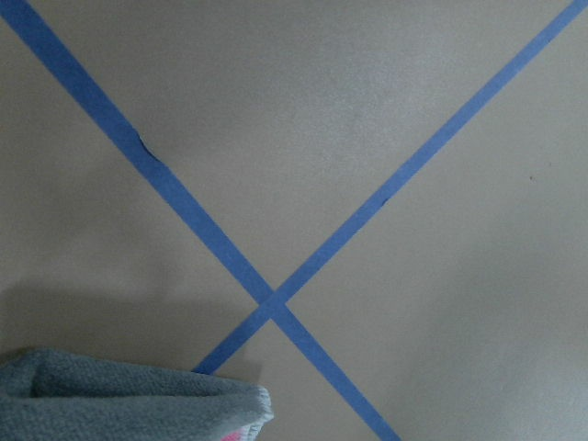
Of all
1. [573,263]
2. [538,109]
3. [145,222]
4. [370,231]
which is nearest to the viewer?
[145,222]

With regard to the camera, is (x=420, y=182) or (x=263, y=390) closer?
(x=263, y=390)

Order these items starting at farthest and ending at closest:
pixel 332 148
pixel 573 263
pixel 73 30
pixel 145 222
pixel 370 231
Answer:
pixel 573 263 → pixel 370 231 → pixel 332 148 → pixel 145 222 → pixel 73 30

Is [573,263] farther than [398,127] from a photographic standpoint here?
Yes

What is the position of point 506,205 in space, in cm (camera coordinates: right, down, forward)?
(14.1, -1.1, 28.3)

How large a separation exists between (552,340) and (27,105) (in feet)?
1.270

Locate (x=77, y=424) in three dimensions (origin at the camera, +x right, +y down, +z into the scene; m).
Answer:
(-0.084, 0.078, 0.165)

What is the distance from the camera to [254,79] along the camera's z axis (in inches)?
7.48

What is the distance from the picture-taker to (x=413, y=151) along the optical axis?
0.238 m

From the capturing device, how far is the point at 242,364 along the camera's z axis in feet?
0.722

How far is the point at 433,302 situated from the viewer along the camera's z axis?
27.3 centimetres

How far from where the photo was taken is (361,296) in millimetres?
246

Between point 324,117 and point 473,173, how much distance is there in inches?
4.39

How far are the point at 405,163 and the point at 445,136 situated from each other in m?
0.031

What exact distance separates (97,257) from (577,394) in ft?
1.384

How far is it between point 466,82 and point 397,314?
14.2 cm

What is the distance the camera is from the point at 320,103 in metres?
0.206

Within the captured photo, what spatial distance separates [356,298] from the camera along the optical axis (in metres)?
0.244

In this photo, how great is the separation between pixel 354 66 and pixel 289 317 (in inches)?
5.21

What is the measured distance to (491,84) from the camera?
25.2cm

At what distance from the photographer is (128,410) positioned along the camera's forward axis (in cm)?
17.3

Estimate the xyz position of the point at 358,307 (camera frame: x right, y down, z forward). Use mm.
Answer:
(37, 49, 246)

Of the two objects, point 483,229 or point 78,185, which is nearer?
point 78,185
